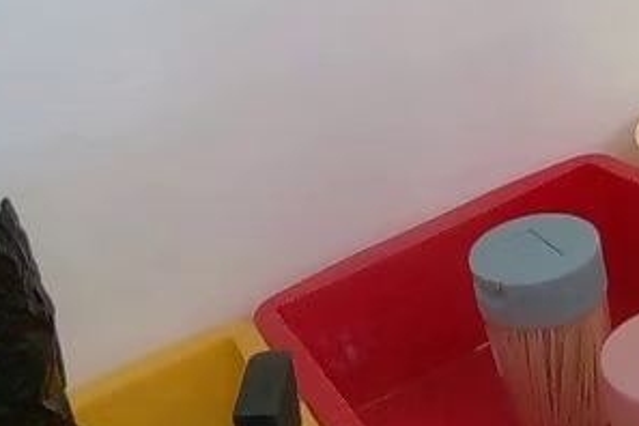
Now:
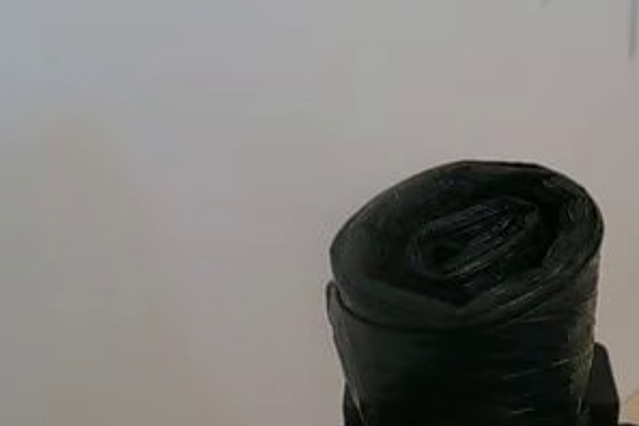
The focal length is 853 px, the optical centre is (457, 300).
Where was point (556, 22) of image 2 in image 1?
out of view
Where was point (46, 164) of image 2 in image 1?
out of view
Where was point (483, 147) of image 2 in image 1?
out of view
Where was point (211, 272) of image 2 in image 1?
out of view
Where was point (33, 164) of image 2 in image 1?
out of view
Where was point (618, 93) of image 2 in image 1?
out of view
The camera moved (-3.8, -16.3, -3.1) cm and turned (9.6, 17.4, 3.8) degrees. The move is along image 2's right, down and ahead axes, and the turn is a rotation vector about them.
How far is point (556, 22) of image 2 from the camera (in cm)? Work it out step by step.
Same point in image 1: out of view, so can't triangulate
Depth by eye ≈ 44.5 cm
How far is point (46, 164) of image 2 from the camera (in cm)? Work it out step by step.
Same point in image 1: out of view, so can't triangulate
Depth by eye ≈ 28.8 cm
